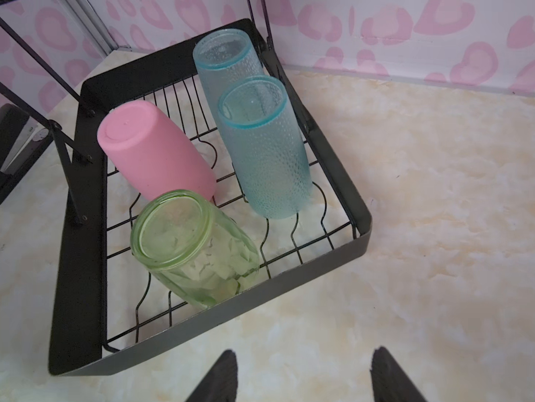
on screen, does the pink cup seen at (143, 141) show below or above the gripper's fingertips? above
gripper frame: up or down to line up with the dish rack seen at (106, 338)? down
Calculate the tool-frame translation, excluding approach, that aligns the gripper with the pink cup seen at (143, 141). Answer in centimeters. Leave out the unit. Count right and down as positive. (-13.8, -4.9)
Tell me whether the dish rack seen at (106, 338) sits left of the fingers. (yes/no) yes
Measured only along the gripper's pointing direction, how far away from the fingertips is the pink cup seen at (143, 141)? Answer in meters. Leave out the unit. 0.166
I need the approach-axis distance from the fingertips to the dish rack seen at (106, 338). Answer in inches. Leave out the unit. 4.4
